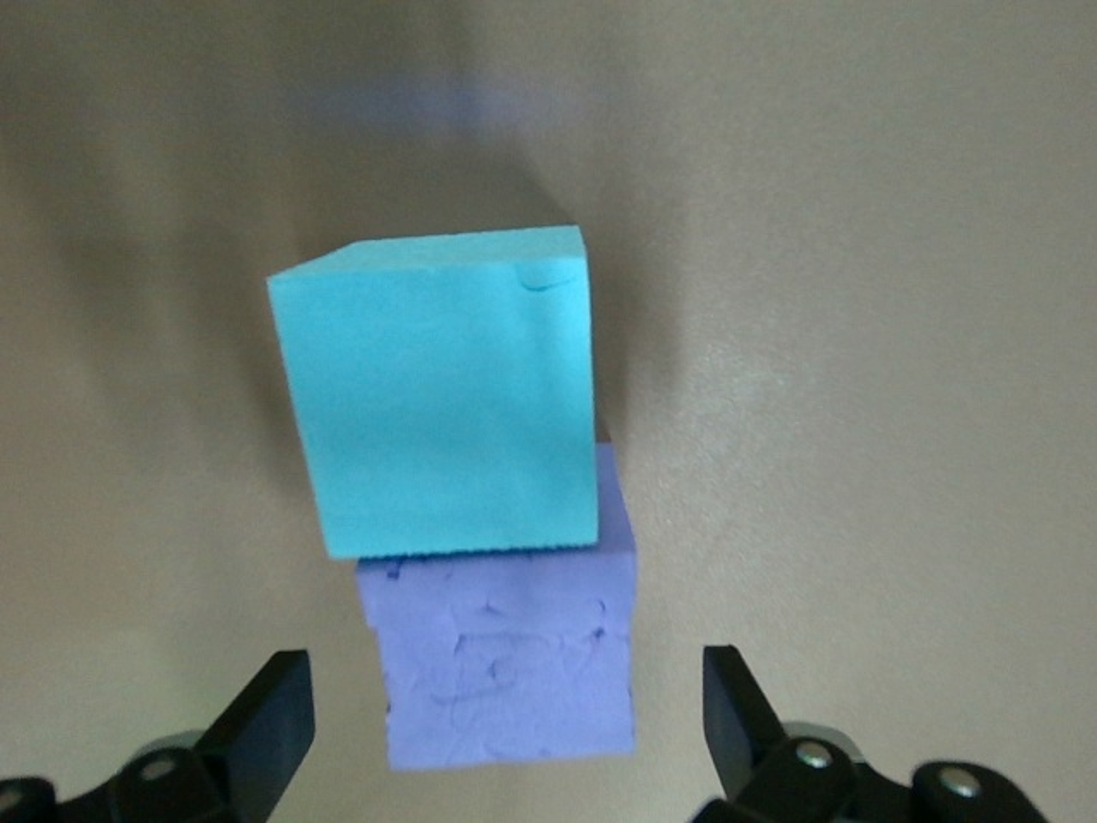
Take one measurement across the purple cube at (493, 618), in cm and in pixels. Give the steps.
Real size ≈ 5.9 cm
Opposite edges: (376, 640), (632, 594)
Apparent size = √((632 − 376)² + (640 − 594)²) = 260 px
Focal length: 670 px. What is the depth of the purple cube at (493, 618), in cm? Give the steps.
Distance = focal length × real size / apparent size = 670 × 5.9 / 260 = 15.2 cm
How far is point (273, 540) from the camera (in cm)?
20.9
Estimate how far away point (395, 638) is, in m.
0.151
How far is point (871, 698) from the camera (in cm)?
23.2
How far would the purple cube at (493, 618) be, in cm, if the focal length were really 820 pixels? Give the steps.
Distance = focal length × real size / apparent size = 820 × 5.9 / 260 = 18.6 cm
